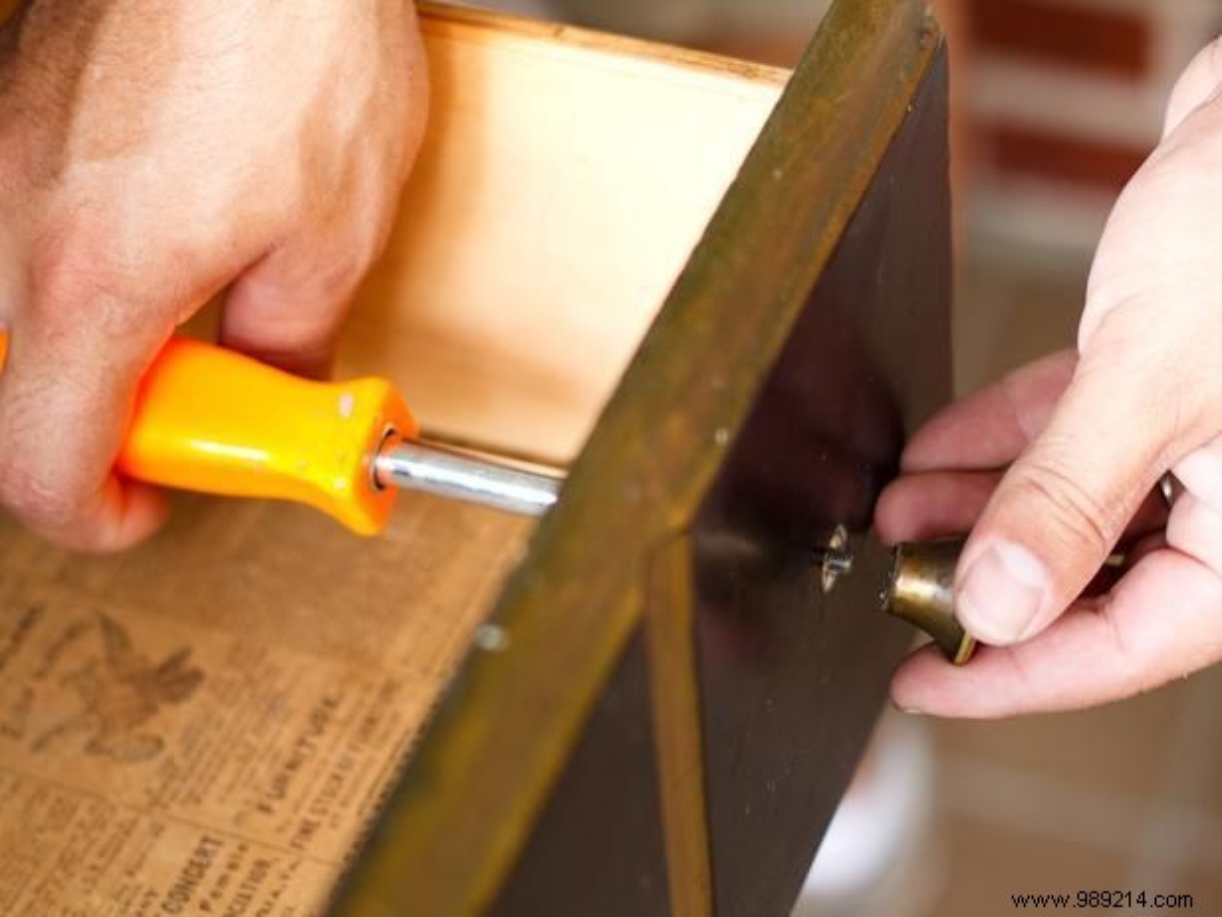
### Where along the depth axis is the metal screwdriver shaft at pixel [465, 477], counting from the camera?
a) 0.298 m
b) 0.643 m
b

